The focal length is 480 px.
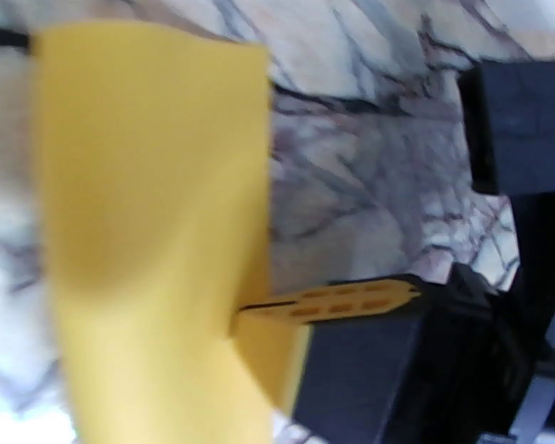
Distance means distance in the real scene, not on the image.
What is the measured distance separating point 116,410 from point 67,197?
73 millimetres

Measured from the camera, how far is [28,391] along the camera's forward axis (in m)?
0.13

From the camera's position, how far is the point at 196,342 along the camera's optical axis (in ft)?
0.53

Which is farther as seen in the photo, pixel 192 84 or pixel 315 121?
pixel 315 121

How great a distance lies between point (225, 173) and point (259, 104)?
1.10 inches

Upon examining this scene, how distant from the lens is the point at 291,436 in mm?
208

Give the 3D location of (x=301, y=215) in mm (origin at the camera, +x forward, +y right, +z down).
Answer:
(185, 9, -3)

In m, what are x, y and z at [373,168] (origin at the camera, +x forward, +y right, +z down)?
(0.204, 0.041, -0.024)

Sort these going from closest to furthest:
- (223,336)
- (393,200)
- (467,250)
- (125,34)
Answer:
1. (125,34)
2. (223,336)
3. (393,200)
4. (467,250)

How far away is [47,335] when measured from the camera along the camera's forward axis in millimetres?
134

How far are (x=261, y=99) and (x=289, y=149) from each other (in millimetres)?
23

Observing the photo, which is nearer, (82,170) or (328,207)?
(82,170)

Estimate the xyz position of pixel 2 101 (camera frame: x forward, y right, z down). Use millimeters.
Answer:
(114, -78, -35)

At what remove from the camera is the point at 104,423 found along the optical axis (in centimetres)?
14.5

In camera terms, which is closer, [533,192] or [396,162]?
[533,192]

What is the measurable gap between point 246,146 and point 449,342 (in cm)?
9.3

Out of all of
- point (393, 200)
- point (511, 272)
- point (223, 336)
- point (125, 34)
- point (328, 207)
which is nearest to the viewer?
point (125, 34)

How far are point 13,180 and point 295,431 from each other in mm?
165

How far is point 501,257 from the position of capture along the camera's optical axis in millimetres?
295

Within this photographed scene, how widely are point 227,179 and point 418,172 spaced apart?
0.350 feet

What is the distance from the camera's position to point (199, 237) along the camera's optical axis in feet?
0.51

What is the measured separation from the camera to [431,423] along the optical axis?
14.1 cm

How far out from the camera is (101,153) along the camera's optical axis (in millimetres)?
125
